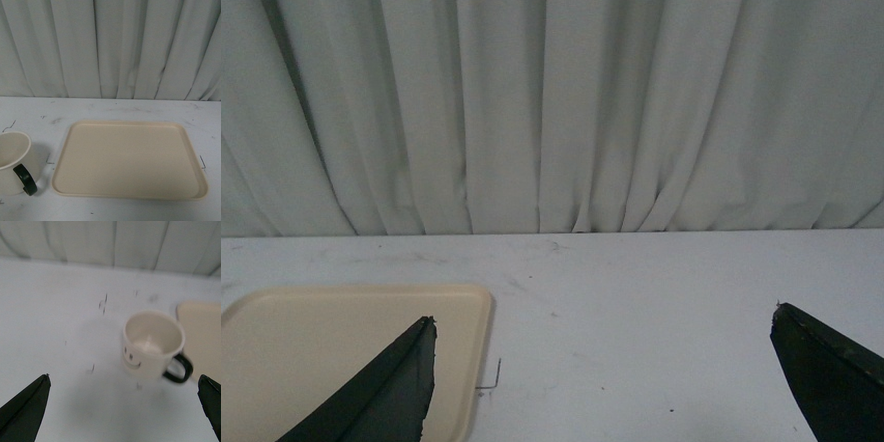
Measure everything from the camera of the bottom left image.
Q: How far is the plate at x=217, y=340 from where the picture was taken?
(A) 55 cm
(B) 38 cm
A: B
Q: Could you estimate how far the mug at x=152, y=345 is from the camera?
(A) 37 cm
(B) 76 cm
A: A
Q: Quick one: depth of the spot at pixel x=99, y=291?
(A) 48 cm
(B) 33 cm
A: A
